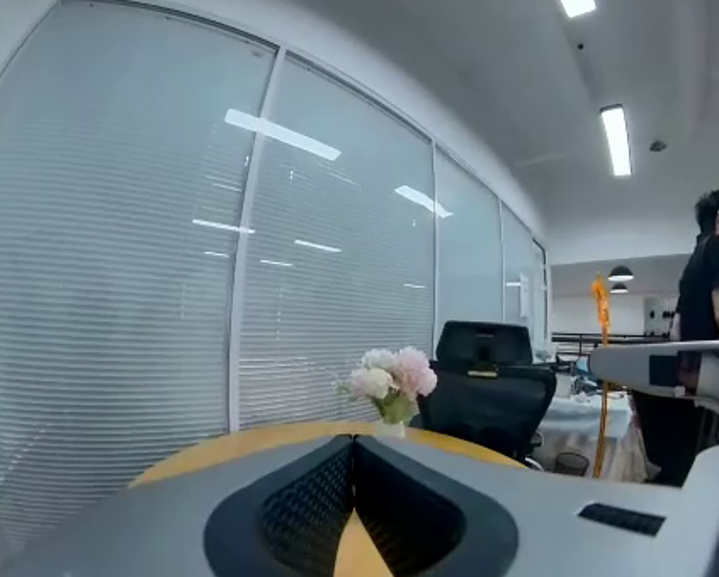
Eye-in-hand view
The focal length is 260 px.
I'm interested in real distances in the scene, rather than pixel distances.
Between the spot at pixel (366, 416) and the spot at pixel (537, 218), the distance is 4.02 m.
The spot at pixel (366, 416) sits 1.12 m from the camera.
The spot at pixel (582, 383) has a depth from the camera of 1.16 m.
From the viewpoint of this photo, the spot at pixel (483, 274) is 2.02 m away.
